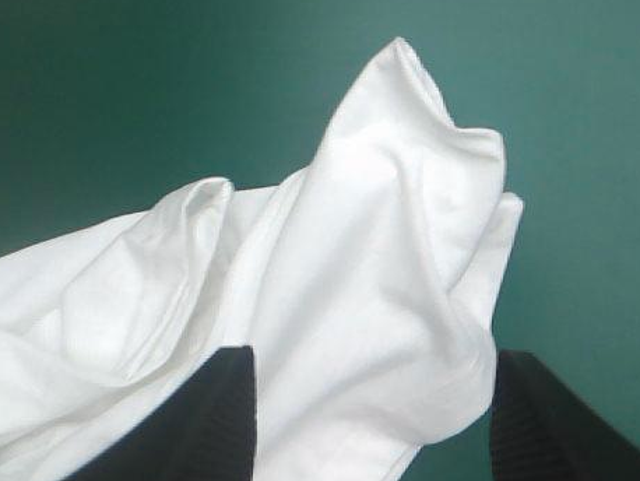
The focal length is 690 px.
**Question:** What's the range from the camera to pixel (530, 186) in mm? Tell me briefly.
**Answer:** I'd say 279mm.

**Question:** I'd like the distance from the camera to pixel (632, 243). (Unit: mm) Tell me briefly.
**Answer:** The depth is 272mm.

**Question:** Measure the straight-line distance from pixel (530, 186) to pixel (80, 446). (Unit: mm) Tell me briefly.
**Answer:** Around 217mm.

**Question:** Depth of pixel (38, 30) from the viewer in mm? Tell me briefly.
**Answer:** 312mm or so.

**Question:** What is the distance between the camera and pixel (625, 181) in mm? Tell me briefly.
**Answer:** 272mm from the camera.

